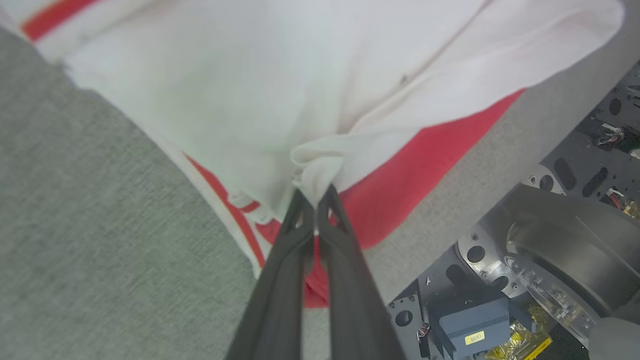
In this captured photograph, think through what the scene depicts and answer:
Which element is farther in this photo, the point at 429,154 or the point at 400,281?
the point at 400,281

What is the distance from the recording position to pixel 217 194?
10.1 cm

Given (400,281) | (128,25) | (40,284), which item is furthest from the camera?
(400,281)

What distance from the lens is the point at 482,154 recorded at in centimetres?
12.7

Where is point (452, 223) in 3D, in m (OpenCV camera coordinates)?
(0.067, 0.022, 0.134)

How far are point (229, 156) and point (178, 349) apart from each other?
0.295 feet

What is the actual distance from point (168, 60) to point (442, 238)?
0.14 metres

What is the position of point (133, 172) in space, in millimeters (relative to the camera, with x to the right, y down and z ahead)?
(-65, -3, 95)

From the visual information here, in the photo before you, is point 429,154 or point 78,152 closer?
point 78,152

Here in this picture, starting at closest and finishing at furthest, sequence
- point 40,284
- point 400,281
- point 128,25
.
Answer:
point 128,25
point 40,284
point 400,281

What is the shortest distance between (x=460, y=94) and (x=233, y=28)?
0.09 metres

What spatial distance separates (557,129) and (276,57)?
14.5 centimetres

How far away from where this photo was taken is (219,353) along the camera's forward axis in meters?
0.12

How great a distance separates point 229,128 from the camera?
0.09m

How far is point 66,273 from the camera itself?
0.329ft

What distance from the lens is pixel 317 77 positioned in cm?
9.5

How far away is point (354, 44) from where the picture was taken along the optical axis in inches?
3.67

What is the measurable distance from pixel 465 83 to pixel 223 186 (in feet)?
0.34

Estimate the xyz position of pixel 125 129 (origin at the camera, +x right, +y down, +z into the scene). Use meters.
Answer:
(-0.065, -0.017, 0.091)

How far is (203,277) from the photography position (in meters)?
0.11

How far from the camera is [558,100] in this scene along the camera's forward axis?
12.7 centimetres

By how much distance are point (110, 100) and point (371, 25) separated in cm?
9.0
